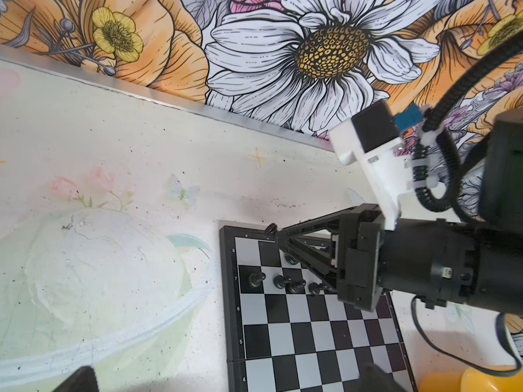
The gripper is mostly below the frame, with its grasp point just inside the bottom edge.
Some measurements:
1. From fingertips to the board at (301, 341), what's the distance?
~252 mm
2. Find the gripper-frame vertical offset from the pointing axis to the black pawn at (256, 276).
down: 102 mm
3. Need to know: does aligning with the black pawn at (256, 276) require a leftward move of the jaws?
nope
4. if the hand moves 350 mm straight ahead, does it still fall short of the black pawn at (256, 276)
nope
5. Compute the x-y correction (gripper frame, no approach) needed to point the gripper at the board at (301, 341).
right: 88 mm / down: 167 mm
